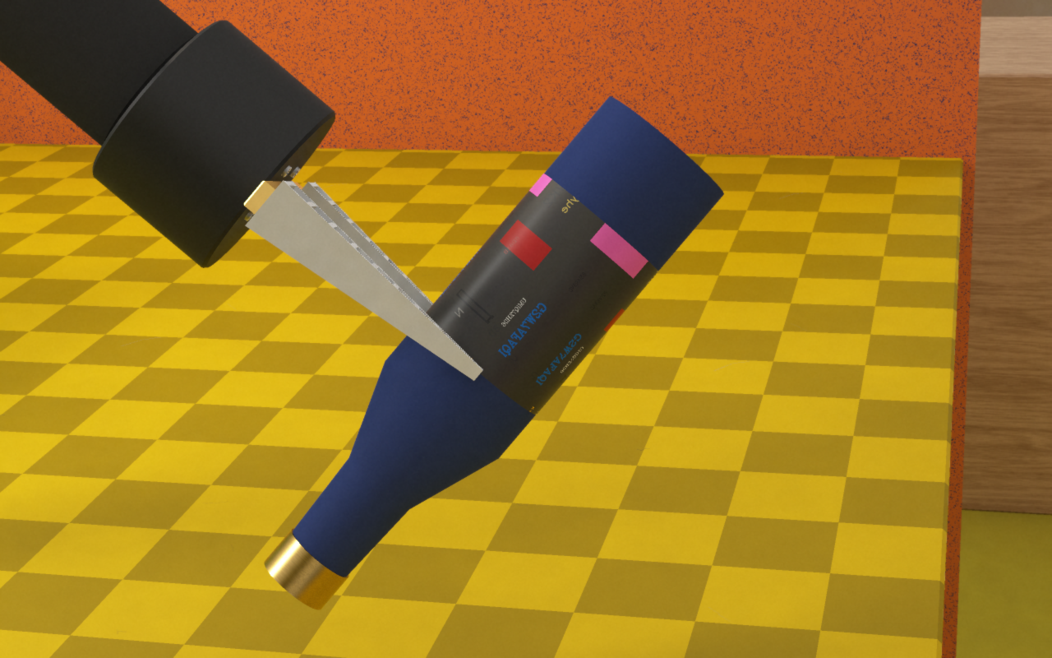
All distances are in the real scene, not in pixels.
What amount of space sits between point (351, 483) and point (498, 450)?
2.34 inches

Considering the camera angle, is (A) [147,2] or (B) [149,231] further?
(B) [149,231]

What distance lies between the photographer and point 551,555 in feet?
2.885

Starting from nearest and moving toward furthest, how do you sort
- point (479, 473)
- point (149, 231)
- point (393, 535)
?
point (393, 535) < point (479, 473) < point (149, 231)

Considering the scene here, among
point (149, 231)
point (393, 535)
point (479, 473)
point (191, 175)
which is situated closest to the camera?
point (191, 175)

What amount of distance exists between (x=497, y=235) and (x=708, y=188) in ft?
0.277

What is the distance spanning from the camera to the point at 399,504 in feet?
2.399

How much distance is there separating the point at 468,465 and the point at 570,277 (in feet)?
0.279

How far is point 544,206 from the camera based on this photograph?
28.16 inches

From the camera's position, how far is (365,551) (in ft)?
2.417

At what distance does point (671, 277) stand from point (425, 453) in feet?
1.902

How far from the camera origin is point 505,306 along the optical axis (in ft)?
2.328

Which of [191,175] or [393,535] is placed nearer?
[191,175]

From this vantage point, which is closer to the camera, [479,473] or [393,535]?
[393,535]

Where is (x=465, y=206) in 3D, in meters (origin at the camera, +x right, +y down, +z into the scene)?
(-0.048, -0.097, 1.467)

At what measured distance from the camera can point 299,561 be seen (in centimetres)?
73.0

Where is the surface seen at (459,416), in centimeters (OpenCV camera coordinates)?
(-2.5, 3.4, 71.1)

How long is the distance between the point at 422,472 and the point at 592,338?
8.5 centimetres

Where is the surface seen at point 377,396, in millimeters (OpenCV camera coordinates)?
(-58, 26, 729)

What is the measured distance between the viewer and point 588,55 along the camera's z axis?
5.211 ft

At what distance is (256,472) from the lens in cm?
98.7

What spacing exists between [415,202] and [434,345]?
79.8 centimetres

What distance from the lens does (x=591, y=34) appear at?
5.189 ft
